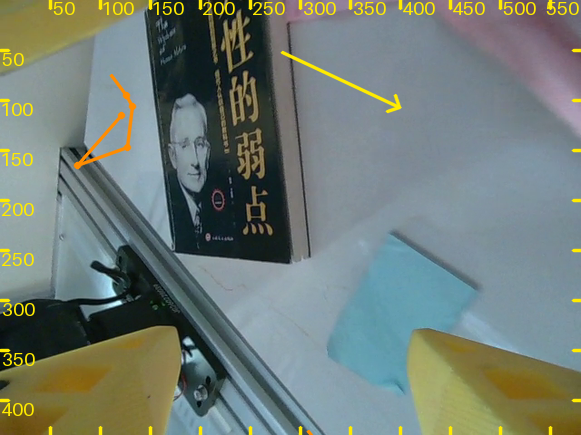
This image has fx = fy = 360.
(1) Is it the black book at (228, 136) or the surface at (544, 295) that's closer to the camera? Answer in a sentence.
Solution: It's the surface at (544, 295).
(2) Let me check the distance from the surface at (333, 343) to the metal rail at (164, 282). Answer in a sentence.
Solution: It comes to 20.5 centimetres.
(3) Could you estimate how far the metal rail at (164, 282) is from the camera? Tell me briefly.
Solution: Approximately 36.3 centimetres.
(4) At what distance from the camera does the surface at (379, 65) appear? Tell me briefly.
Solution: Maybe 18.6 centimetres.
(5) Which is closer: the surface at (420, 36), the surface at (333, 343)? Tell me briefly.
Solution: Closer: the surface at (420, 36)
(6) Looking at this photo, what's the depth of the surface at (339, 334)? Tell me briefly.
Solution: 22.5 centimetres, roughly.
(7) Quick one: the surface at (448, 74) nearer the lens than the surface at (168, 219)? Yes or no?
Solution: Yes.
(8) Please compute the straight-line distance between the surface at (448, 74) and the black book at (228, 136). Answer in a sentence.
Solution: It's about 14.3 centimetres.
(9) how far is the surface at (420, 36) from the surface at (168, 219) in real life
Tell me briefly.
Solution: ~26.8 centimetres
